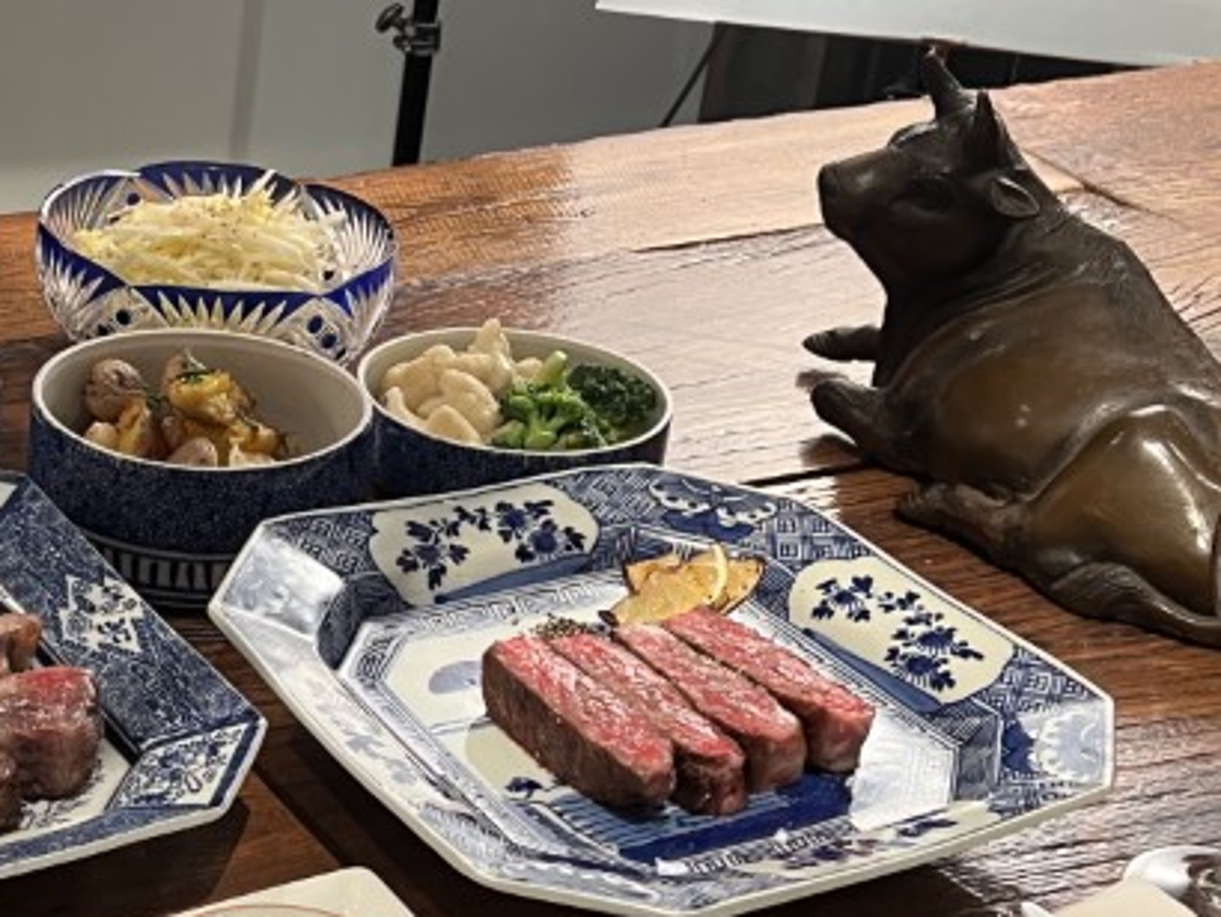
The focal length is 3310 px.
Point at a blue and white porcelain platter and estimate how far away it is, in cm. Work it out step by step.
Pixel: (567, 555)
Edge pixels: (209, 608), (1112, 769)
Size in pixels = √((1112 − 209)² + (769 − 608)²) = 917 px
True size ≈ 33.9 cm
Depth = focal length × true size / size in pixels = 3310 × 33.9 / 917 = 122.4 cm
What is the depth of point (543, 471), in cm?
132.0
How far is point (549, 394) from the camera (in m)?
1.36
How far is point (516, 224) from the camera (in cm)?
166.3
